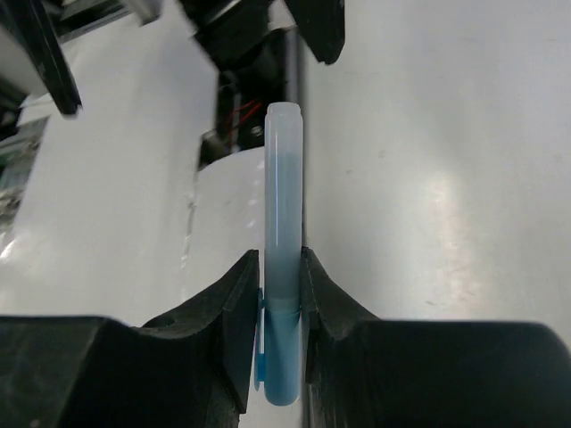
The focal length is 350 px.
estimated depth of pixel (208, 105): 20.4 in
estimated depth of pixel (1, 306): 20.1 in
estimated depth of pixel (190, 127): 20.3 in
